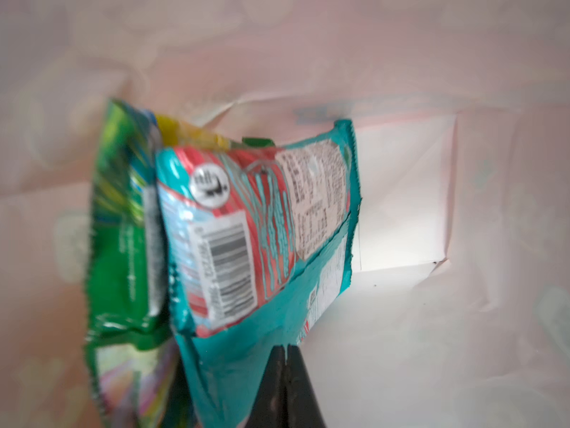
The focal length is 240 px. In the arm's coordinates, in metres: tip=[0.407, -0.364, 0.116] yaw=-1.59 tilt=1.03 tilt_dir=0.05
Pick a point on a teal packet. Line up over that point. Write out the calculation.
Teal packet: pixel (260, 210)
Spot straight below the gripper: (304, 369)
Error right in the image ≈ -0.005 m
Error up in the image ≈ 0.041 m
Image right, in the arm's axes = (cos(yaw), sin(yaw)) = (cos(-1.59), sin(-1.59)) = (-0.019, -1.000)
Image up, in the arm's axes = (-sin(yaw), cos(yaw)) = (1.000, -0.019)
Move = error right × image right + error up × image up = -0.005 × (-0.019, -1.000) + 0.041 × (1.000, -0.019) = (0.041, 0.004) m
Goal = tip + move = (0.407, -0.364) + (0.041, 0.004) = (0.448, -0.360) m
Length of the move = √(0.041² + 0.004²) = 0.041 m
Lined up before moving (within 0.02 m)? 0.041 ≥ 0.02, so no
